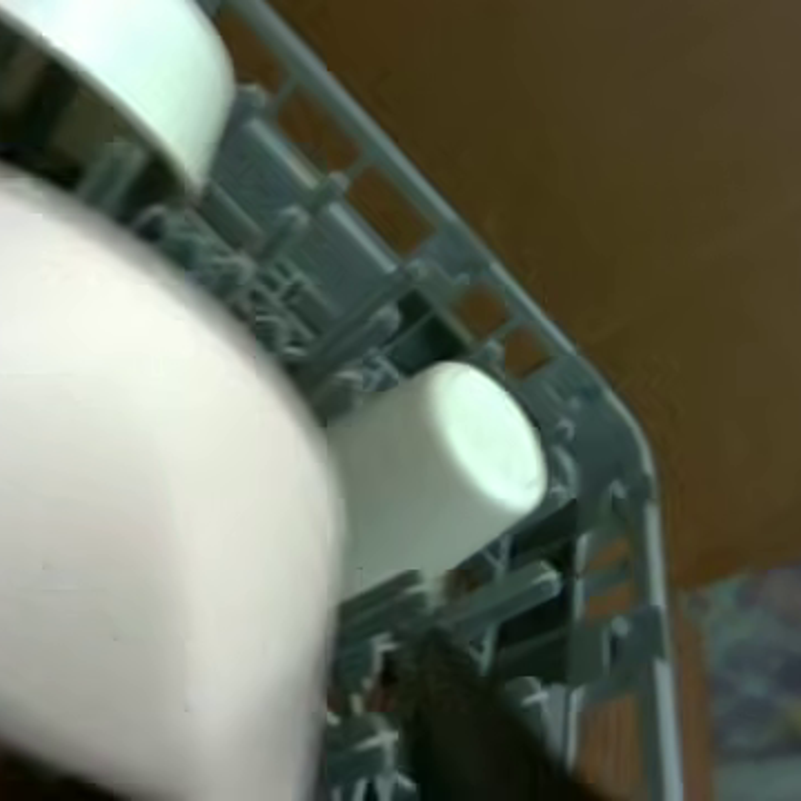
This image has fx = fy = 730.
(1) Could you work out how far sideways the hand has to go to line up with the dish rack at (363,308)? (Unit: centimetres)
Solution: Right 2.0 cm
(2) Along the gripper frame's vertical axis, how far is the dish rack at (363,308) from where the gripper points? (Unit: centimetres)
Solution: Down 4.1 cm
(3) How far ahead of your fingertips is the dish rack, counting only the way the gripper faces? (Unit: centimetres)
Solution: 28.4 cm
